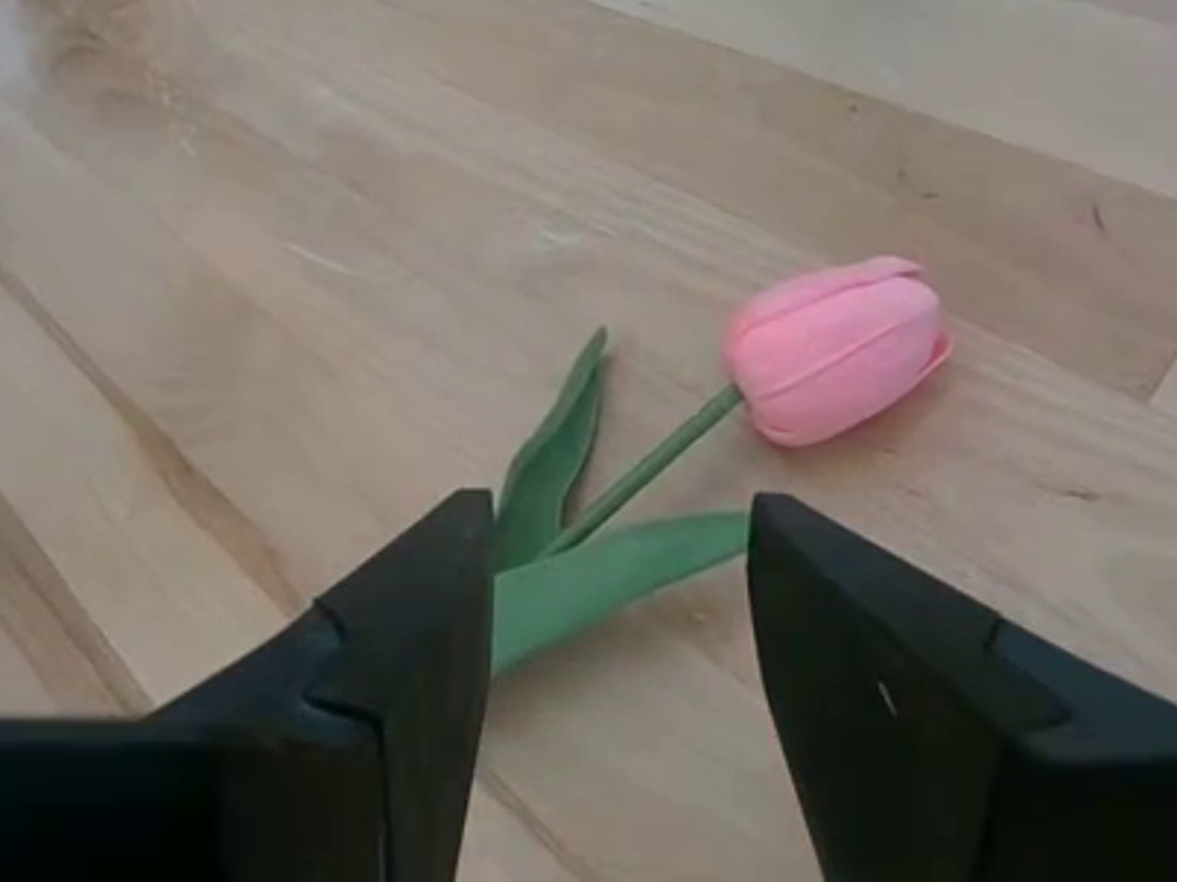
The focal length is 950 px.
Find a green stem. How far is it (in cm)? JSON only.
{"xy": [714, 413], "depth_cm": 20.2}
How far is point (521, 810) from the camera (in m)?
0.192
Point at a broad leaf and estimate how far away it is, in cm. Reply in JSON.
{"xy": [565, 591], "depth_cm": 18.7}
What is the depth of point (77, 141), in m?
0.363
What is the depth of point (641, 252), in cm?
24.7
